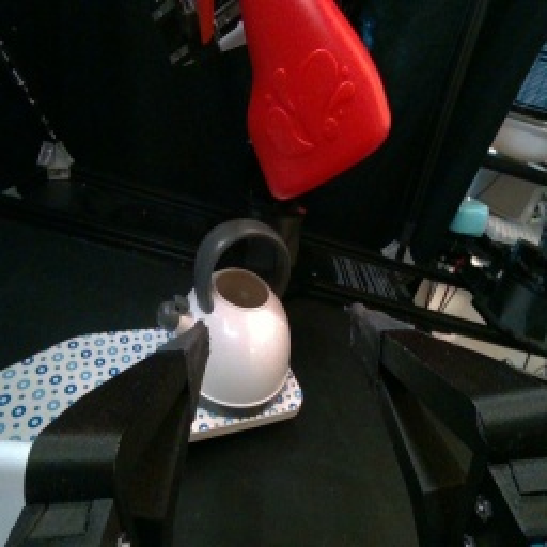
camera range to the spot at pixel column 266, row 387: 31 centimeters
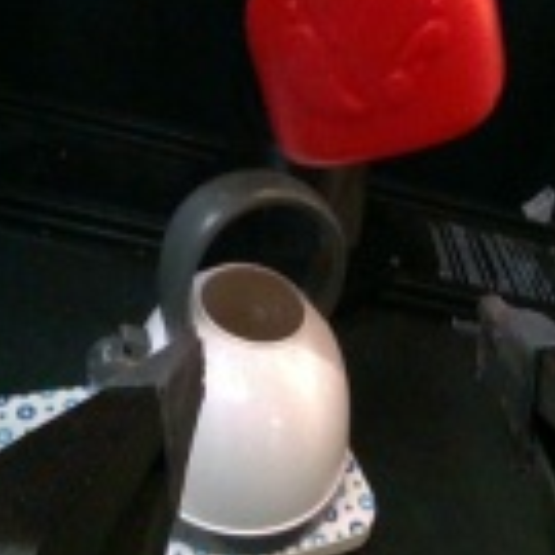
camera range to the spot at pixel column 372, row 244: 59 centimeters
